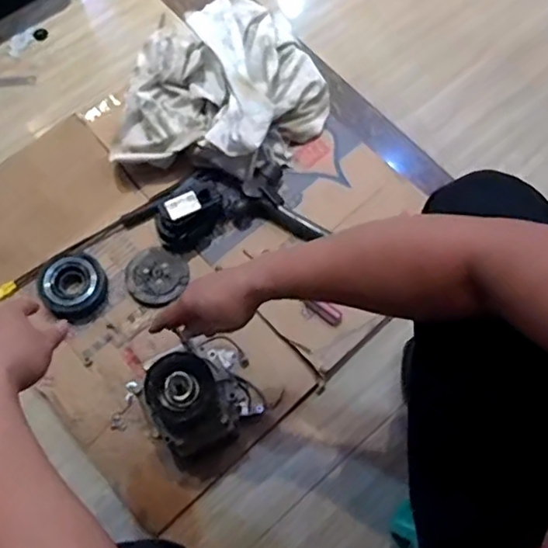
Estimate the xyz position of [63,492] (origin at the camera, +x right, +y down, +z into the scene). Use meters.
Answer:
(-0.136, 0.141, 0.373)

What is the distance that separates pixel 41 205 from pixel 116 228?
141 mm

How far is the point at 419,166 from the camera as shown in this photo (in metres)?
1.072

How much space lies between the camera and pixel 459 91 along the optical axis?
1087 millimetres

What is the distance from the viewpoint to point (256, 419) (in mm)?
877

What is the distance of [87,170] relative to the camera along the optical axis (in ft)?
3.388

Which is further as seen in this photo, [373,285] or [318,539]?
[318,539]

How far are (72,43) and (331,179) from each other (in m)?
0.631

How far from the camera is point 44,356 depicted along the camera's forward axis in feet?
1.571

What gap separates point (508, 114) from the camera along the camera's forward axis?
107.7cm

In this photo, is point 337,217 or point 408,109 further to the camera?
point 408,109

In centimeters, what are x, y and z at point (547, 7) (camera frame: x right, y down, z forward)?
(56.4, -54.9, 119.4)

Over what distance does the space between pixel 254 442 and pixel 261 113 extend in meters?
0.540

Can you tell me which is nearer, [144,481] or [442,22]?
[144,481]

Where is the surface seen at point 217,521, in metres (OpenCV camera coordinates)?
(-0.082, 0.360, 0.842)

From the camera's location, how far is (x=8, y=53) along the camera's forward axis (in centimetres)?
115.5

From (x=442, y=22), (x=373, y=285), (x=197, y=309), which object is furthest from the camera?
(x=442, y=22)

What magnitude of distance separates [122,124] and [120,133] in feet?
0.056

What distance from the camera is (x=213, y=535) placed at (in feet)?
2.743

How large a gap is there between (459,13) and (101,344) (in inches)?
40.28

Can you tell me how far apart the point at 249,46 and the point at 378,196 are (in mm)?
354

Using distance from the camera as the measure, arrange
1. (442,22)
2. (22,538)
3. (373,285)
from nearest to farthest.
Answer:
1. (22,538)
2. (373,285)
3. (442,22)

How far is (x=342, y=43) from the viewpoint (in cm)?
119.2
